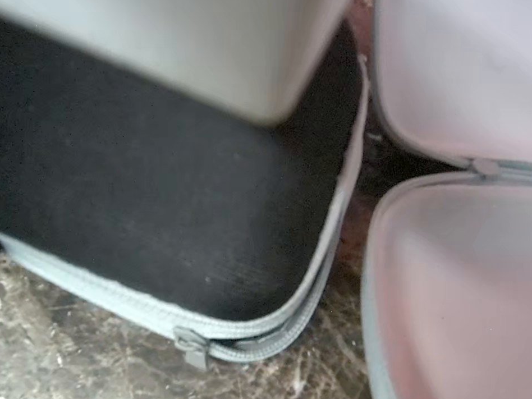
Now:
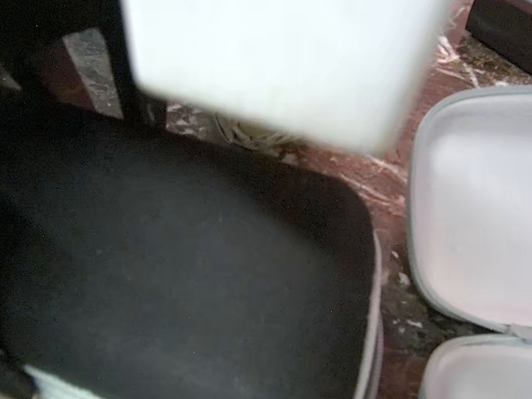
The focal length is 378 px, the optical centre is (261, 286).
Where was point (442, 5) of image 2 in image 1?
moved
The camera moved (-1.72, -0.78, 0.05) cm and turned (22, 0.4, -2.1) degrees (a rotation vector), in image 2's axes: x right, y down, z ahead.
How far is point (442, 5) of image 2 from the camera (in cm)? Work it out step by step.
In image 1: it moved, so can't triangulate
Estimated depth ≈ 3.8 cm
